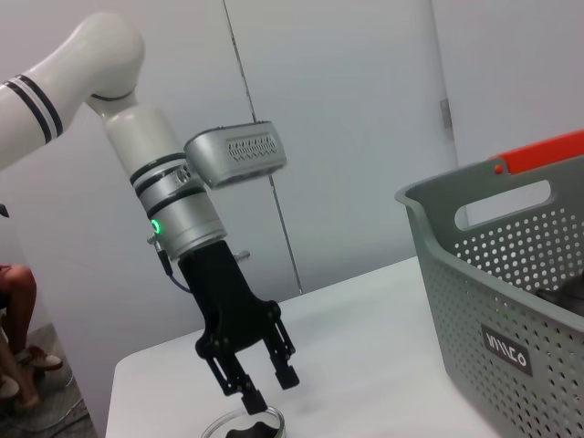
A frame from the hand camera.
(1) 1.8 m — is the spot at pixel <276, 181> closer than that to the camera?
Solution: Yes.
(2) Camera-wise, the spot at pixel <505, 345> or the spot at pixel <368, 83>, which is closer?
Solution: The spot at pixel <505, 345>.
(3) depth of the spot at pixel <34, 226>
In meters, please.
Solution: 0.862 m.
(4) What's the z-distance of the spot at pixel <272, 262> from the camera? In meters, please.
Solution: 0.921 m.
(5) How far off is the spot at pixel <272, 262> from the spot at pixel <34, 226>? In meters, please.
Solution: 0.374 m.
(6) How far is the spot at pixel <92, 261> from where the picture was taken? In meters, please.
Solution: 0.886 m.
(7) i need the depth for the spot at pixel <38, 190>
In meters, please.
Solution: 0.849 m.
